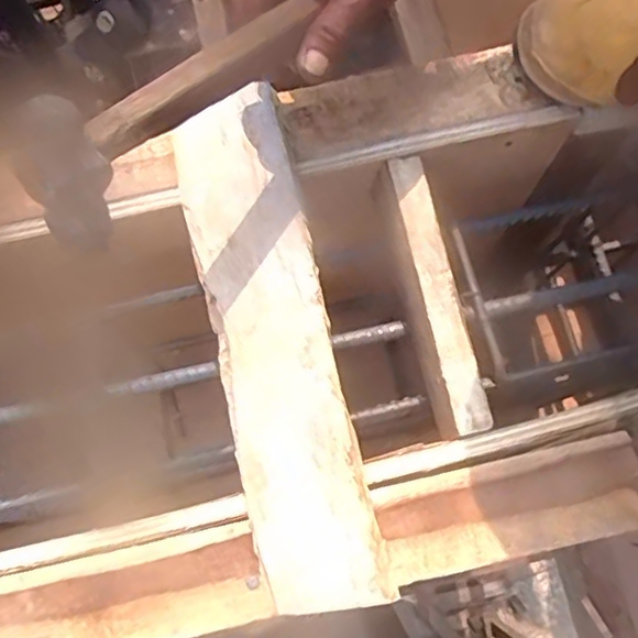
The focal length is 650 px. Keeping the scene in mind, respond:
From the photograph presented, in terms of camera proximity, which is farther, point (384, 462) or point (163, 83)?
point (384, 462)

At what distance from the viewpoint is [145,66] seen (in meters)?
2.08

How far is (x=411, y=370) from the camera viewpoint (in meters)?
0.78

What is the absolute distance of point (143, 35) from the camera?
6.747 feet

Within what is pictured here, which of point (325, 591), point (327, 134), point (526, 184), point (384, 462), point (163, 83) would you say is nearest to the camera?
point (163, 83)

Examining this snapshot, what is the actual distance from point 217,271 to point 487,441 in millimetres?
204

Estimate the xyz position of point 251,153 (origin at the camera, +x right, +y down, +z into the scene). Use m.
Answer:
(-0.046, -0.112, 0.443)

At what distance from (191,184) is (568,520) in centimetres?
32.2

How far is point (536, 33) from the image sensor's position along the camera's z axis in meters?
0.43

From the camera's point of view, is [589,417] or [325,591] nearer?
[325,591]

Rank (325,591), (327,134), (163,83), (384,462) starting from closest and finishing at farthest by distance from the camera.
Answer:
(163,83), (325,591), (384,462), (327,134)

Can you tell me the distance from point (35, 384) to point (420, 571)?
0.39m

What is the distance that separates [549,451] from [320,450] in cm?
14.4

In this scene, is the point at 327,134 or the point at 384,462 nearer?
the point at 384,462

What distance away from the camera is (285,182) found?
1.443 ft

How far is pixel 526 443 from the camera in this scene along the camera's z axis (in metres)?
0.41

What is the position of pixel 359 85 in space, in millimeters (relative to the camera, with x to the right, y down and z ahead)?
(29, -171, 477)

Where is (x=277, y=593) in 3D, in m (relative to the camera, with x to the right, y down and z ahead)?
(-0.023, 0.156, 0.371)

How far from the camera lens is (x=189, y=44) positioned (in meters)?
2.16

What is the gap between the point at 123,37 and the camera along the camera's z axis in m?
2.04

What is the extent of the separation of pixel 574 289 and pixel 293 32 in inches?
11.03

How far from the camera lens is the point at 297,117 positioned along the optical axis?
1.545 feet

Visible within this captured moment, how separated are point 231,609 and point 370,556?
0.296ft
